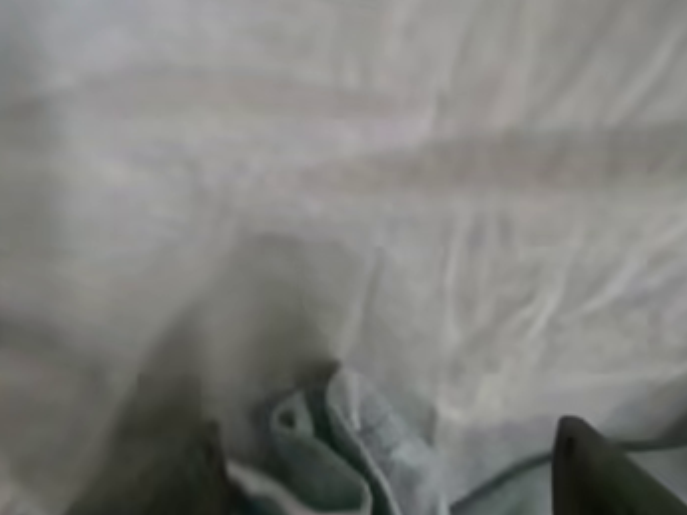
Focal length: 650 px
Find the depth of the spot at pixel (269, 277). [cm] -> about 16.4 centimetres
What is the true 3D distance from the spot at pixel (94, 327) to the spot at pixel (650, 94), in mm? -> about 151 millimetres
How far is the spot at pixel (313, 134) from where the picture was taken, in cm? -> about 15.4 centimetres
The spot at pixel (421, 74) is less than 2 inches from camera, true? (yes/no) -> no
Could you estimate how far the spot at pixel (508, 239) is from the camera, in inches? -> about 5.7 inches
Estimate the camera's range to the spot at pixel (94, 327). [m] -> about 0.181 metres
